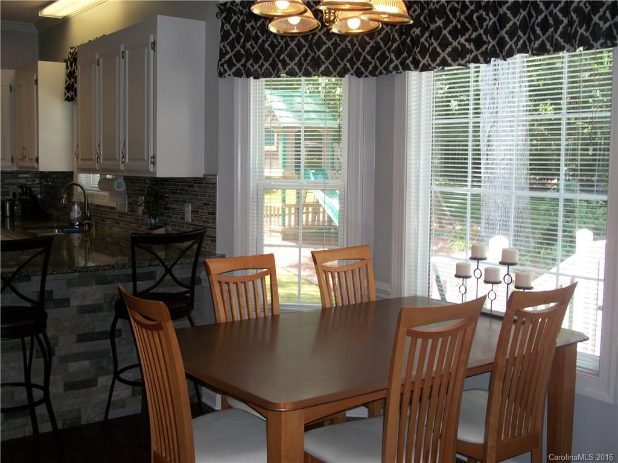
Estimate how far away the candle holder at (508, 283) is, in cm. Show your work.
Edge pixels: (517, 260), (505, 305)
Actual size ≈ 21.1 cm
Size in pixels = √((517 - 505)² + (305 - 260)²) = 47 px
Focal length ≈ 710 px
Distance from the camera = focal length × actual size / size in pixels = 710 × 21.1 / 47 = 318.7 cm
